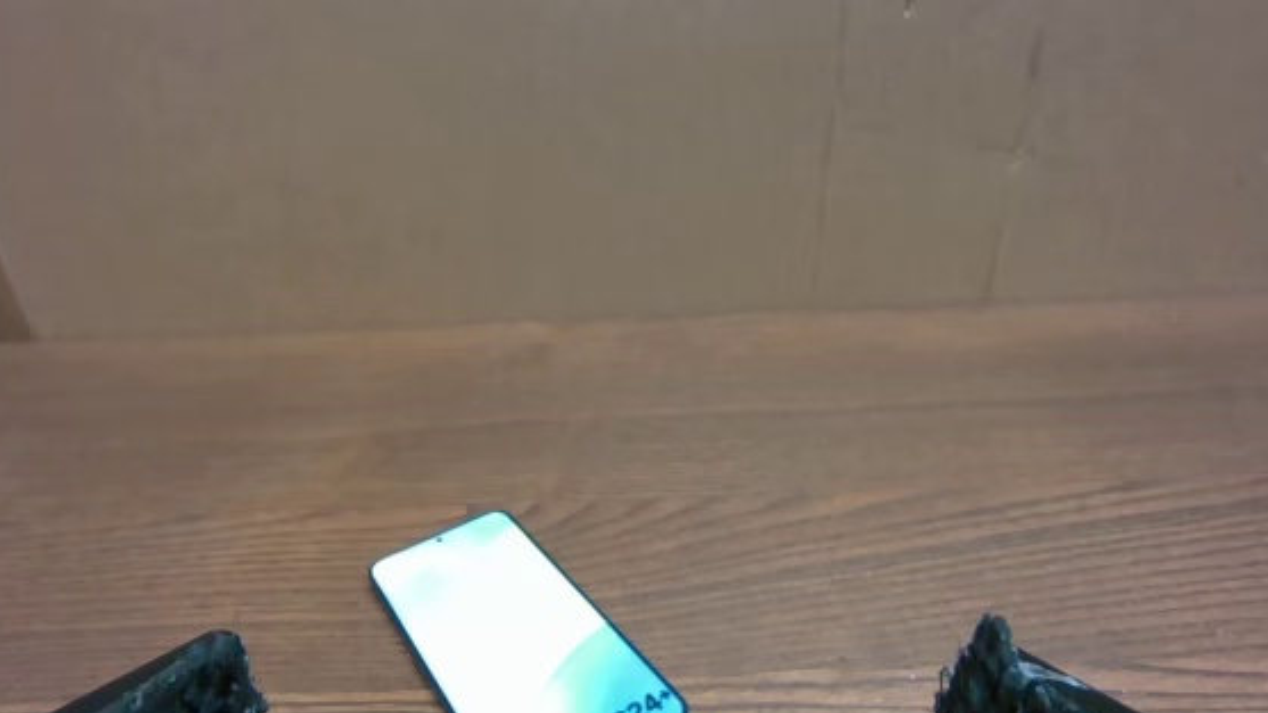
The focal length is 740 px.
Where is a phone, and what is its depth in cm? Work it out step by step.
Position in the image: (563, 707)
Opposite edges: (445, 704), (598, 609)
Span in pixels = √((598 − 445)² + (704 − 609)²) = 180 px
True span ≈ 7.3 cm
Distance from the camera = focal length × true span ÷ span in pixels = 740 × 7.3 ÷ 180 = 30.0 cm
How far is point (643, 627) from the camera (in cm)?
32.3
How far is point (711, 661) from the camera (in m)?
0.305
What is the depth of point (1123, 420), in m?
0.450
